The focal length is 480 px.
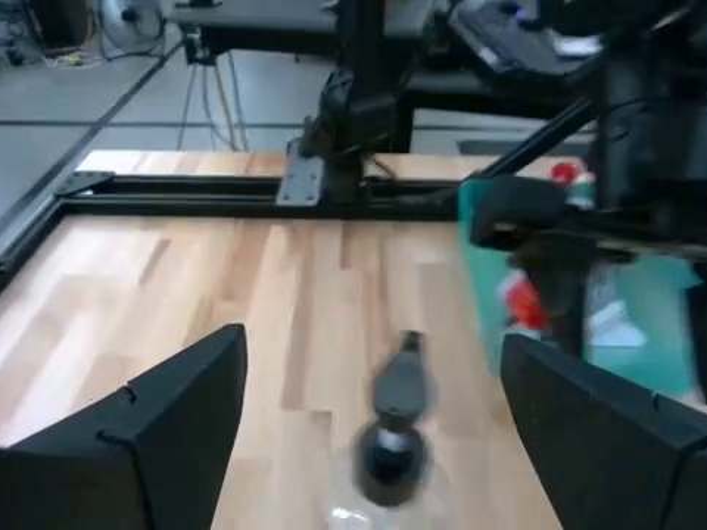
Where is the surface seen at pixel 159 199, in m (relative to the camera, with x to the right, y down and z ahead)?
(-0.281, -0.095, 0.678)

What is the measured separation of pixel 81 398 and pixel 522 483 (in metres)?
0.394

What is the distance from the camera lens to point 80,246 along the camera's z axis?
621mm

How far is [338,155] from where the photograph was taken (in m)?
0.560

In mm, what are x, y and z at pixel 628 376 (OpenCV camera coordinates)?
(246, 100, 435)

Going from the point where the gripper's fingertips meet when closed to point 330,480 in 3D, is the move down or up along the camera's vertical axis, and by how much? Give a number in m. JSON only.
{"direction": "down", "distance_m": 0.151}

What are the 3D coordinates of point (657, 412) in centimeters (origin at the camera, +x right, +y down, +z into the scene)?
(4.4, 2.1, 7.0)

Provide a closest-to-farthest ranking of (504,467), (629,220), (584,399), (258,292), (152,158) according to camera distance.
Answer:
(584,399)
(629,220)
(504,467)
(258,292)
(152,158)

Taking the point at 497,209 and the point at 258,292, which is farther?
the point at 258,292

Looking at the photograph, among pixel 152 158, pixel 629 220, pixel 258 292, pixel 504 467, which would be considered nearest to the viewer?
pixel 629 220

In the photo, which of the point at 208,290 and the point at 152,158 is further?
the point at 152,158

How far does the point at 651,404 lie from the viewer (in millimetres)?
73

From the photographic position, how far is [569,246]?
0.868ft

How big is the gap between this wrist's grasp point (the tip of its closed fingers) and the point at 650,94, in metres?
0.227

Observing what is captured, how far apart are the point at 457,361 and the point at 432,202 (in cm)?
25.7

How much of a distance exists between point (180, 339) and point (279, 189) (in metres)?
0.292

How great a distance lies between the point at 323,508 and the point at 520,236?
0.811ft

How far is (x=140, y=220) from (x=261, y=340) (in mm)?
311

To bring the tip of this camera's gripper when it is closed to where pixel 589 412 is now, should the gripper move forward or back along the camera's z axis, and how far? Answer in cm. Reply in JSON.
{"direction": "back", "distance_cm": 3.2}

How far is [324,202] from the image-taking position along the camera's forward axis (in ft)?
2.117

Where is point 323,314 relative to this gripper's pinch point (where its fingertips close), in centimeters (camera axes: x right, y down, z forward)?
(-3.9, 3.5, 41.9)

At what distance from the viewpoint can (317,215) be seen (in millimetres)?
659

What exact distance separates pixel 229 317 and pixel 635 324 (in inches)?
16.00

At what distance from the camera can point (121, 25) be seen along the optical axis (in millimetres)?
3951

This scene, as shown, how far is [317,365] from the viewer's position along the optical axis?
47.0 cm

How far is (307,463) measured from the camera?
0.387 meters

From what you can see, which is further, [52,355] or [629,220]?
[52,355]
